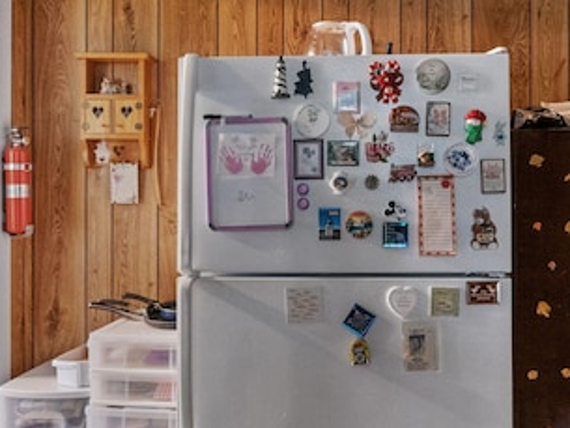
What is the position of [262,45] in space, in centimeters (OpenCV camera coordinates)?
(-8, -66, 224)

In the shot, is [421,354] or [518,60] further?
[518,60]

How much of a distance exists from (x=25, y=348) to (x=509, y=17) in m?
2.27

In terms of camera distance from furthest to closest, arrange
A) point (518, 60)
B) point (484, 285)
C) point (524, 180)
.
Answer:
point (518, 60) → point (524, 180) → point (484, 285)

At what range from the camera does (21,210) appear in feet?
6.95

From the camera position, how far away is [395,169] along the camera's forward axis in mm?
1343

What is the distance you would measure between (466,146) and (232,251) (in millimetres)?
623

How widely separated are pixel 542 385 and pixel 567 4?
147 centimetres

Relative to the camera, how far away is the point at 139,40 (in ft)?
7.50

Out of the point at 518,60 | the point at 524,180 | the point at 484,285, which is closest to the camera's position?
the point at 484,285

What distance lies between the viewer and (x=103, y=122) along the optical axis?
2.21 metres

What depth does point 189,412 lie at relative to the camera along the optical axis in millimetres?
1385

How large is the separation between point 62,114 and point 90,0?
46 cm

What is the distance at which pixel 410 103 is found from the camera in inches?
52.9

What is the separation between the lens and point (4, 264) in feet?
7.01

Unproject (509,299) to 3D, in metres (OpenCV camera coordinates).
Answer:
(0.55, 0.21, 1.30)

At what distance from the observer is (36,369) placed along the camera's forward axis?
7.16 feet

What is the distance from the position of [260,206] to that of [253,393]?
459 mm

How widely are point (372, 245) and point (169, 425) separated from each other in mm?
965

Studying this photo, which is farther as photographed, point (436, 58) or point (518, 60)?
point (518, 60)

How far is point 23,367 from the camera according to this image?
225 centimetres

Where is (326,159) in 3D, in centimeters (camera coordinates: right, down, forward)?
(11, -13, 136)
